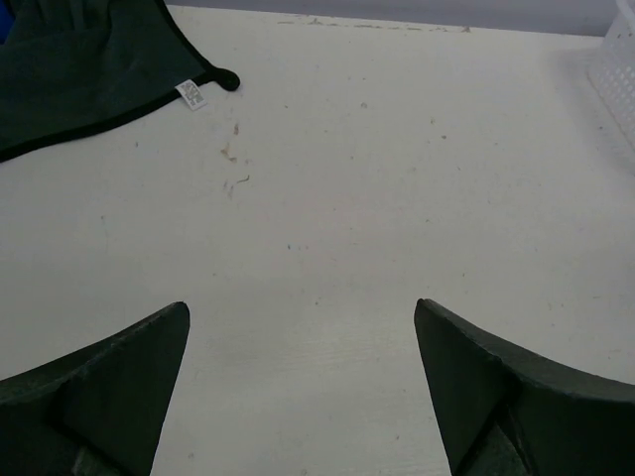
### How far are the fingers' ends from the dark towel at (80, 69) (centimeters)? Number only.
41.1

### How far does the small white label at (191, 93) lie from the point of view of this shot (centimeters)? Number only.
44.1

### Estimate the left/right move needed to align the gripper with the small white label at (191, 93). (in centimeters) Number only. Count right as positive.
-14.1

